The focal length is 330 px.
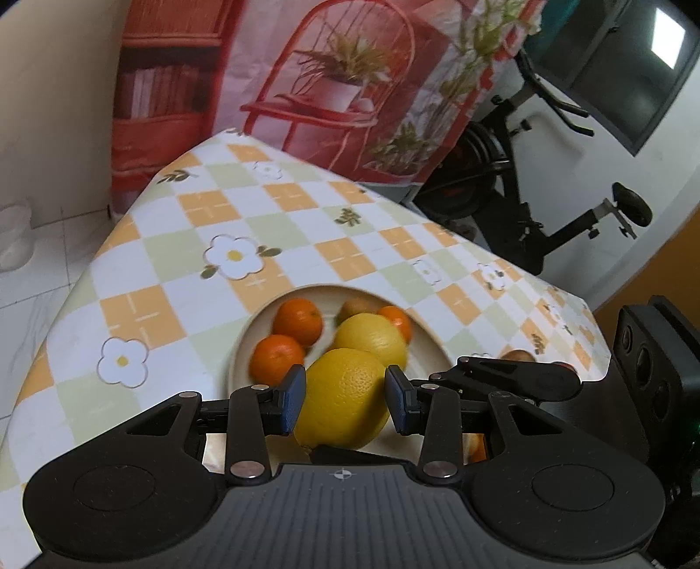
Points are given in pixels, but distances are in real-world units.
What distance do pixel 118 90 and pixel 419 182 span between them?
4.011 ft

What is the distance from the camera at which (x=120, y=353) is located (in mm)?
189

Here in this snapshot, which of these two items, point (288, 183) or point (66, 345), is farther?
point (288, 183)

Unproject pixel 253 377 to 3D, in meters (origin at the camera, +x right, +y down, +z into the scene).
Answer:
(-0.061, 0.054, 0.209)

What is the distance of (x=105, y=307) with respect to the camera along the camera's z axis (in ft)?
0.660

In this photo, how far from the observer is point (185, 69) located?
443 mm

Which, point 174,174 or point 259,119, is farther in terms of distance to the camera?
point 259,119

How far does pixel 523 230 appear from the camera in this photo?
1.108m

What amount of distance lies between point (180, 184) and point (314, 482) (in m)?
0.355

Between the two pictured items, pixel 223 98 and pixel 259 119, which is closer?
pixel 223 98

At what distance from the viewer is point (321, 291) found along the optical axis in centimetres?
27.5

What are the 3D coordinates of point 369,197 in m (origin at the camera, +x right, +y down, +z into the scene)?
(0.038, -0.147, 0.474)

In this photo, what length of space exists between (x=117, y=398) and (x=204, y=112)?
59.6 cm

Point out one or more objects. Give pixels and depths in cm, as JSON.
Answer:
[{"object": "plate", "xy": [431, 350], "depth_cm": 29.2}, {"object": "checkered worktop", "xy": [175, 262], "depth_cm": 25.6}]

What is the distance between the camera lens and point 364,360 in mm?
163

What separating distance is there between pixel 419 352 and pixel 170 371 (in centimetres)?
21.3

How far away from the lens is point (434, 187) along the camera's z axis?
1.453 metres

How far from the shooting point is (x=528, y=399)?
0.162 metres
